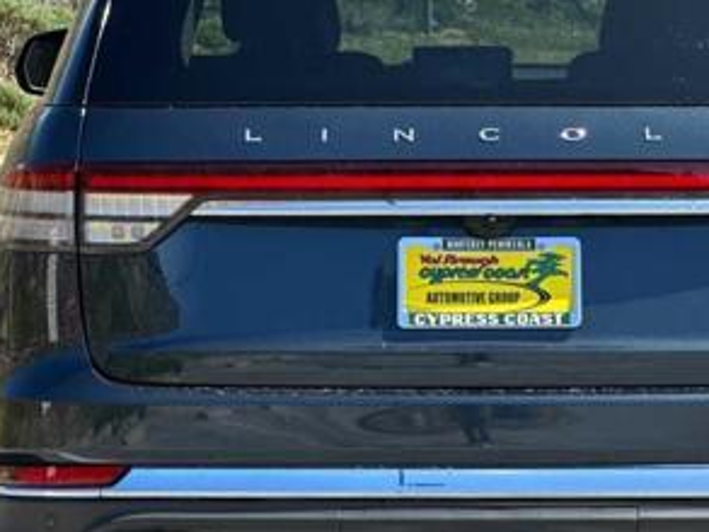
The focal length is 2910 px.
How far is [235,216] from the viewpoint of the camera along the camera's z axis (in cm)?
550

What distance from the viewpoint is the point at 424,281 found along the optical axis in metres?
5.48

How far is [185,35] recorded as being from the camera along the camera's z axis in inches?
226

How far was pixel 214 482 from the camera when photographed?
5469 millimetres

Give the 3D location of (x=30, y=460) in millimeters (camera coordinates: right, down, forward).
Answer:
(-621, 374, 5613)

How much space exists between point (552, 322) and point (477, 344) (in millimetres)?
149

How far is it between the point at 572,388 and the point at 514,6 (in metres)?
0.94

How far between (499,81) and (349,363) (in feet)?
2.15

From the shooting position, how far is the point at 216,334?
5.51m

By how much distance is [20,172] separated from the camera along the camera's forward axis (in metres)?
5.68

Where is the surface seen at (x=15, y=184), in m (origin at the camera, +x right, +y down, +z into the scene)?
(-0.66, -0.16, 5.70)

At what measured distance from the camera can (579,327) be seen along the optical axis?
546cm

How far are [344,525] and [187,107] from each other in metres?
0.86

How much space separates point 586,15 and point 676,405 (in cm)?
85

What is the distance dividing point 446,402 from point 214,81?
79cm

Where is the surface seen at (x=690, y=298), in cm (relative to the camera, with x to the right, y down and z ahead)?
(63, 6, 547)

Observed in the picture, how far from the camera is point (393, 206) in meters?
5.46

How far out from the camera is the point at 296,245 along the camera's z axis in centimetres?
549
